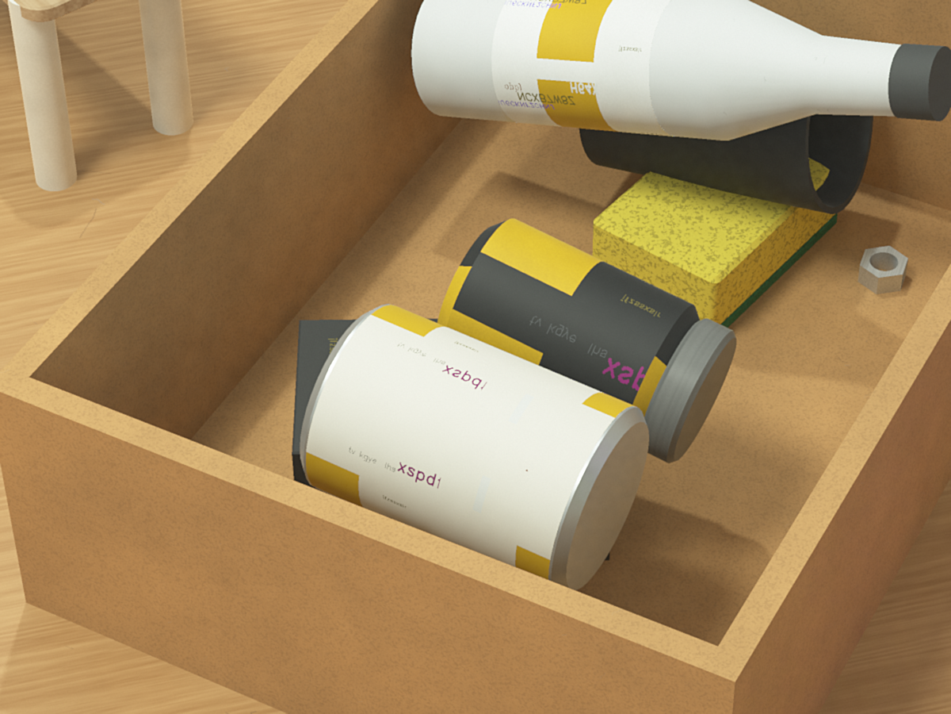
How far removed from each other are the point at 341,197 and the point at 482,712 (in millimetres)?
304

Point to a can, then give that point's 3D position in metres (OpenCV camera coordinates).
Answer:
(473, 445), at (-0.001, 0.031, 0.967)

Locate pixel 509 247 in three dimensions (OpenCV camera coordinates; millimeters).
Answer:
(13, -42, 1046)

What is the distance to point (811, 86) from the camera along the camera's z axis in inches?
43.50

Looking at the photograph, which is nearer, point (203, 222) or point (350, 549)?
point (350, 549)

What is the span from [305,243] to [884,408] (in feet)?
0.993

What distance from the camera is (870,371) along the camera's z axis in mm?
1173

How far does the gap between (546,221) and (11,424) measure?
32.2 centimetres

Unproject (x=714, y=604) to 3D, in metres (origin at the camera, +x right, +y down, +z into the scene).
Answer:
(0.094, 0.097, 1.079)

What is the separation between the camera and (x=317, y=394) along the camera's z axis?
3.238 ft

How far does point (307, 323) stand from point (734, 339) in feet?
0.578

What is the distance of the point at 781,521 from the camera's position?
1.110m

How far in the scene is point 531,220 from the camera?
1.246 meters

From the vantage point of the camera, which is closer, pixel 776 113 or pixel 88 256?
pixel 776 113

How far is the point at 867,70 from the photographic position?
1.093 metres

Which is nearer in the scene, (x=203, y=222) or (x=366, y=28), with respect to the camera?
(x=203, y=222)

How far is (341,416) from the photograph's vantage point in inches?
38.72

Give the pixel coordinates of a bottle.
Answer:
(661, 67)

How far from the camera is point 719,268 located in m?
1.166
